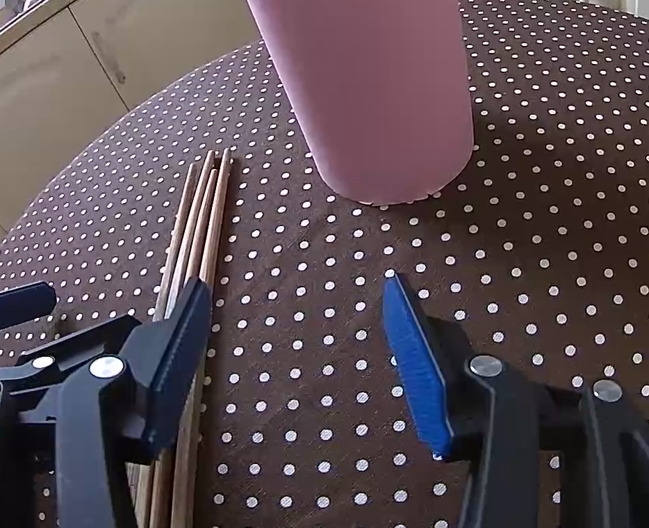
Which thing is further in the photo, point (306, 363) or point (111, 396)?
point (306, 363)

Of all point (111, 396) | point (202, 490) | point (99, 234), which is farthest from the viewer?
point (99, 234)

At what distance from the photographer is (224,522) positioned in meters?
0.12

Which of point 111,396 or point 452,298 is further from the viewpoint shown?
point 452,298

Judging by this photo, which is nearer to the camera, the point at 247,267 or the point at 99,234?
the point at 247,267

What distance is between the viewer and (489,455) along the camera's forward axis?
2.47 inches

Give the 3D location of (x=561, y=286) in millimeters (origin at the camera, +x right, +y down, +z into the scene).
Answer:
(85, 12, 139)

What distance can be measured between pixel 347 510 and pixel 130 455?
7.7 cm

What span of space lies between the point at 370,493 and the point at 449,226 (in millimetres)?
106

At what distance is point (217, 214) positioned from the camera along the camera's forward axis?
205 millimetres

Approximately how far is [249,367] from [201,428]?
0.03m

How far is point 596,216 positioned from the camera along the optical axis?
0.15 metres

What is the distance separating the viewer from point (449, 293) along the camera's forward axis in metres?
0.15

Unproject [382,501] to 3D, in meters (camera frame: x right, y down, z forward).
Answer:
(0.019, 0.075, 0.118)

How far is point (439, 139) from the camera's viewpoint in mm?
162

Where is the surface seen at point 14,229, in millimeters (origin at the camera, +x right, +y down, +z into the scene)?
(-236, -15, 267)

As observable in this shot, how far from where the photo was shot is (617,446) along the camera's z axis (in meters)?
0.06

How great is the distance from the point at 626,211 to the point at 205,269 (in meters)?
0.18

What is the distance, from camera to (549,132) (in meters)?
0.18

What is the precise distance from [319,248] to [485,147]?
0.298ft

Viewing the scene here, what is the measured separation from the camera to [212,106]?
11.13 inches

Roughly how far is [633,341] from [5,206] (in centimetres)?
106.9

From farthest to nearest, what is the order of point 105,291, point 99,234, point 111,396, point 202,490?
point 99,234 → point 105,291 → point 202,490 → point 111,396
